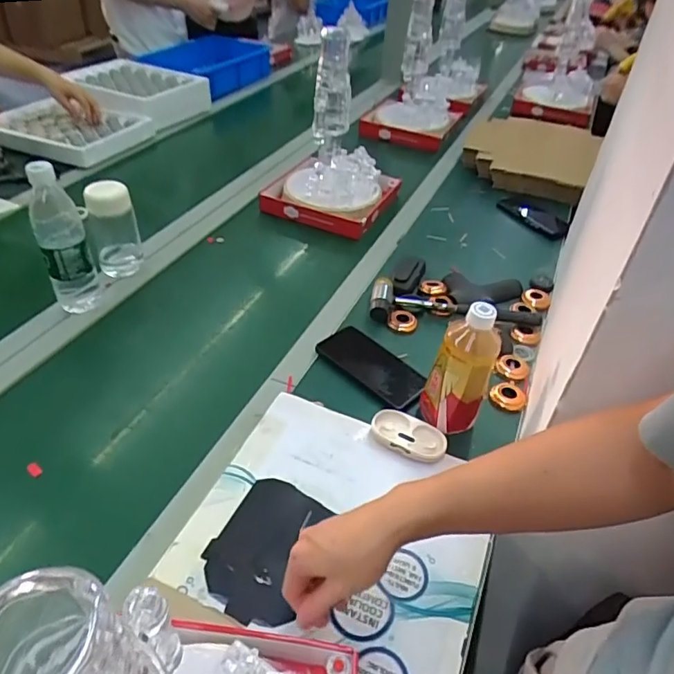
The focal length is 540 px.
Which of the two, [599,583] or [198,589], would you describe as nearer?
[198,589]

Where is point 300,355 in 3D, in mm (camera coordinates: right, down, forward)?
(-53, 27, 784)

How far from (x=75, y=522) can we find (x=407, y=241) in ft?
2.460

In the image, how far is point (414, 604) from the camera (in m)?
0.538

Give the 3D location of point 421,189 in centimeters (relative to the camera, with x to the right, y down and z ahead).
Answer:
(19.2, -33.5, 122.4)

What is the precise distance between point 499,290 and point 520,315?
77mm

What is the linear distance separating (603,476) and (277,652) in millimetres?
312

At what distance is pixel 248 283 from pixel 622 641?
3.121 feet

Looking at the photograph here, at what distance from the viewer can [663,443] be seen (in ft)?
1.071

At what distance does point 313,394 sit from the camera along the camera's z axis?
730 mm

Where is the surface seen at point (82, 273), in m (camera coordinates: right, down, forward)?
(-0.384, -0.095, 0.811)

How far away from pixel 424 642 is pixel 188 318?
29.90 inches

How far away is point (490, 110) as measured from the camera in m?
1.619

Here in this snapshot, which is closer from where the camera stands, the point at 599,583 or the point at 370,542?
the point at 370,542

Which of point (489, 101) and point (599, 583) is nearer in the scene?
point (599, 583)

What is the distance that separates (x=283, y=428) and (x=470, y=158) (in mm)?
922

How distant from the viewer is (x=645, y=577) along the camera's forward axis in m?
0.581

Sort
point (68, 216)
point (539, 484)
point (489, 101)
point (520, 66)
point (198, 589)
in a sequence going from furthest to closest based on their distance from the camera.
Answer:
point (520, 66) → point (489, 101) → point (68, 216) → point (198, 589) → point (539, 484)

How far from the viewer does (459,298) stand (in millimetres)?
881

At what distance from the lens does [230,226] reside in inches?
41.35

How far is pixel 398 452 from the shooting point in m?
0.658

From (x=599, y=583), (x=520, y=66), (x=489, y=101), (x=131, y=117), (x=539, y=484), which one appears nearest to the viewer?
(x=539, y=484)

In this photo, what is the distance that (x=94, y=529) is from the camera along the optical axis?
33.30 inches
